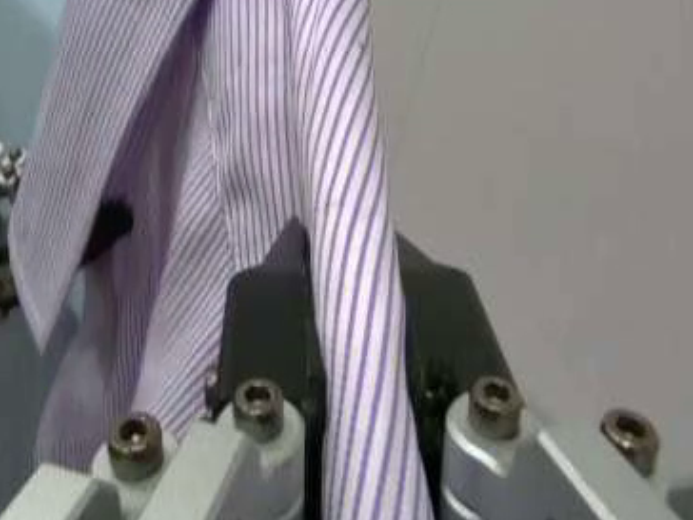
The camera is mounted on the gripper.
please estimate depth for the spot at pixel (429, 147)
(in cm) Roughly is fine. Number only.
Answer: 78
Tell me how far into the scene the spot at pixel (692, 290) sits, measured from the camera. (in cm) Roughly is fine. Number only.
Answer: 64
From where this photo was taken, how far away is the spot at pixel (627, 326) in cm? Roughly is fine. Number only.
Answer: 68
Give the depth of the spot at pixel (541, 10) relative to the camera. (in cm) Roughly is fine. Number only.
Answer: 69
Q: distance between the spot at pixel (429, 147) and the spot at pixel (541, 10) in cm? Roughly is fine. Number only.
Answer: 17
